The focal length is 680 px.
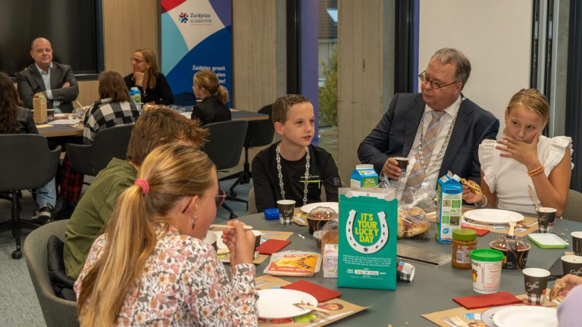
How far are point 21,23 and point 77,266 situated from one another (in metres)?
6.40

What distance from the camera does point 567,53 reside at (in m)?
4.45

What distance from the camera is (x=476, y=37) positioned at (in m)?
4.75

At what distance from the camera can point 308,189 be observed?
11.0 ft

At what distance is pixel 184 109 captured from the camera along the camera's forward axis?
21.8ft

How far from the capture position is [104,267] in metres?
1.58

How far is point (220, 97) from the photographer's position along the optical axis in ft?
19.2

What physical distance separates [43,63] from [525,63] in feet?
15.9

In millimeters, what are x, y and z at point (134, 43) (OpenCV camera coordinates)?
(-1922, -1475, 8289)

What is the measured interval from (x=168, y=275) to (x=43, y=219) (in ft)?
14.0

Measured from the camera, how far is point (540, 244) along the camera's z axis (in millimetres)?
2436

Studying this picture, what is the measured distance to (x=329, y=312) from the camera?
1.84m

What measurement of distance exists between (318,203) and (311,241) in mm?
497

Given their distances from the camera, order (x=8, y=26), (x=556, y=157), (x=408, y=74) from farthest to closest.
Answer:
(x=8, y=26), (x=408, y=74), (x=556, y=157)

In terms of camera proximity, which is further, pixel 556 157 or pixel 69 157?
pixel 69 157

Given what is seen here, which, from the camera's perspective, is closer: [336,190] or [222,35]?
[336,190]

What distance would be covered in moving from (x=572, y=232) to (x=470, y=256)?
0.56m

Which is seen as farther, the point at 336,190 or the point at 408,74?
the point at 408,74

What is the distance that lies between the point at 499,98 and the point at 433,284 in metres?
2.83

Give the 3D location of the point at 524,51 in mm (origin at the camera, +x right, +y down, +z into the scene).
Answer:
(1529, -734, 4430)

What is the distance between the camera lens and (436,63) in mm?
3684

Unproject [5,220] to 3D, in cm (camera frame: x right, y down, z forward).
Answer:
(-236, 47, 558)

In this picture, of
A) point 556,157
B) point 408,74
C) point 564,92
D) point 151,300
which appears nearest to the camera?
point 151,300
